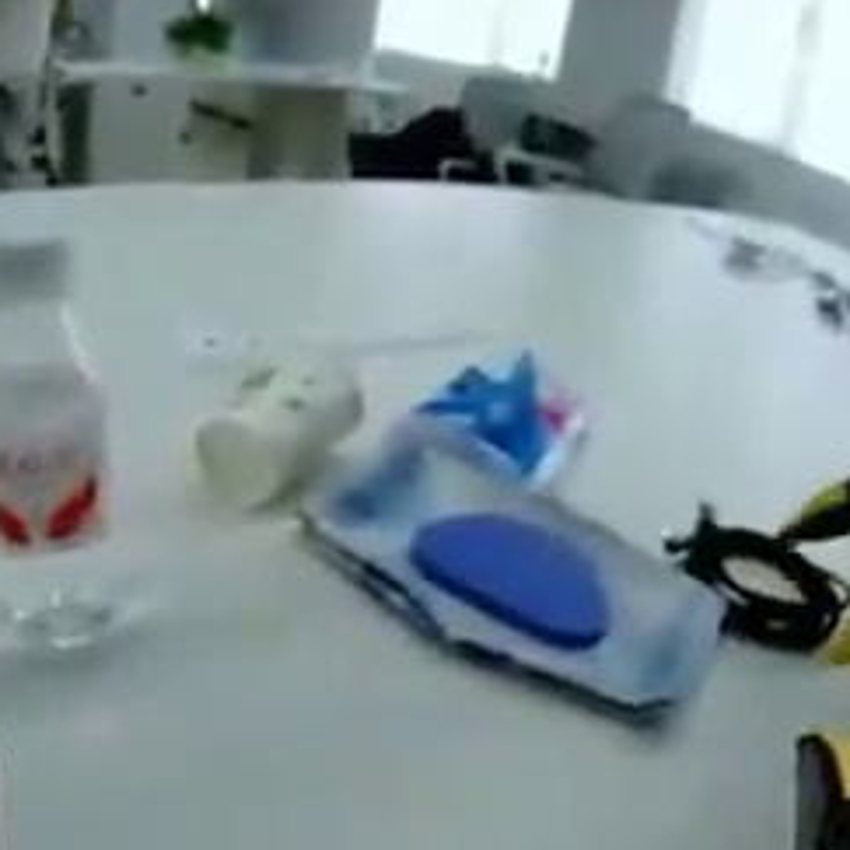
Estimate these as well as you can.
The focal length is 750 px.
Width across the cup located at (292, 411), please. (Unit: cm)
~5.9 cm.

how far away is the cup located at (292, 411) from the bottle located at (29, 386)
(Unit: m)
~0.180 m.

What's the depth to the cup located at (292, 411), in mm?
~399 mm.

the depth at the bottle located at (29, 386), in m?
~0.235 m.

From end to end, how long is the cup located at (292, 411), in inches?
~4.0 in.

